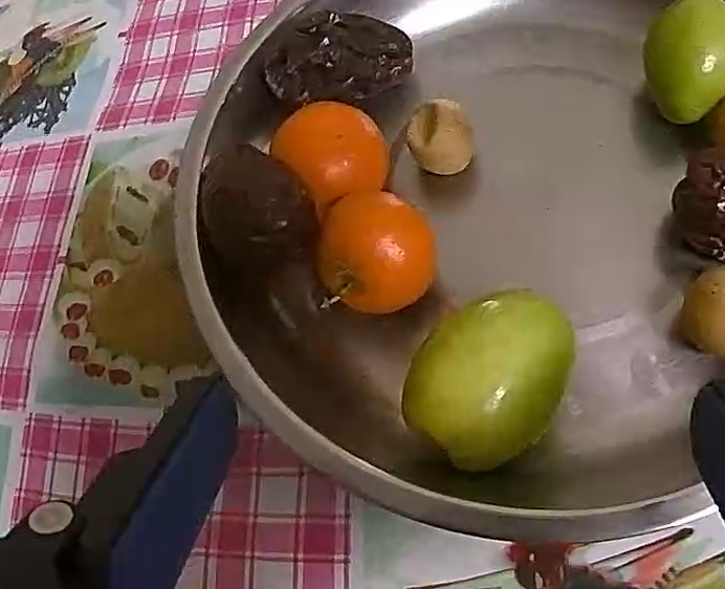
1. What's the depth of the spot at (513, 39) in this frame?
9.4 inches
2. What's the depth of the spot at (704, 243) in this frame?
7.0 inches
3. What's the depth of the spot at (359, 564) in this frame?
6.6 inches
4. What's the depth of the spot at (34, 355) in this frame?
8.7 inches
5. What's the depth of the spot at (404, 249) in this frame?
7.0 inches
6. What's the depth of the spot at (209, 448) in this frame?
4.1 inches
